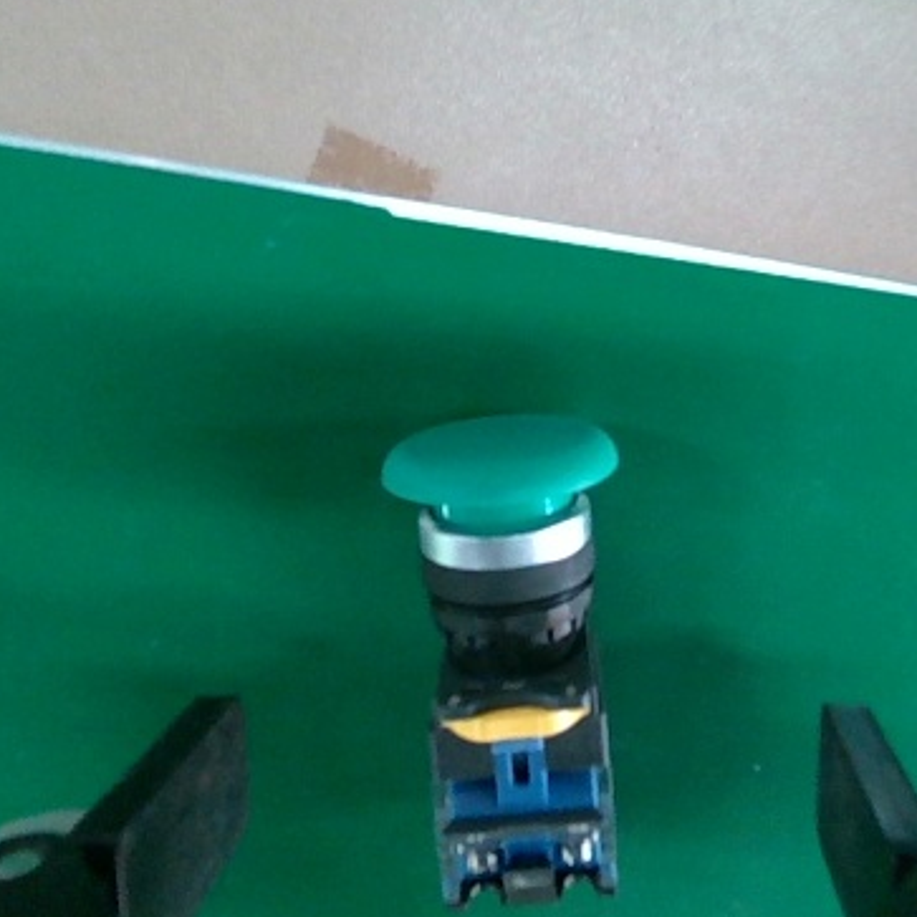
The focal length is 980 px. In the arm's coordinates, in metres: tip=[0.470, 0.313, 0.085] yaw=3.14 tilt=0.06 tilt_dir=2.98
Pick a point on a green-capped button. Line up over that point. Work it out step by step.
Green-capped button: pixel (509, 650)
Spot straight below the gripper: (540, 728)
Gap right in the picture ≈ -0.004 m
Gap up in the picture ≈ 0.019 m
Picture right, in the arm's axes = (cos(yaw), sin(yaw)) = (cos(3.14), sin(3.14)) = (-1.000, 0.002)
Picture up, in the arm's axes = (-sin(yaw), cos(yaw)) = (-0.002, -1.000)
Move = gap right × picture right + gap up × picture up = -0.004 × (-1.000, 0.002) + 0.019 × (-0.002, -1.000) = (0.004, -0.019) m
Target = tip + move = (0.470, 0.313) + (0.004, -0.019) = (0.474, 0.294) m
Distance to move = √(0.004² + (-0.019)²) = 0.019 m
Lined up already (within 0.02 m)? 0.019 < 0.02, so yes
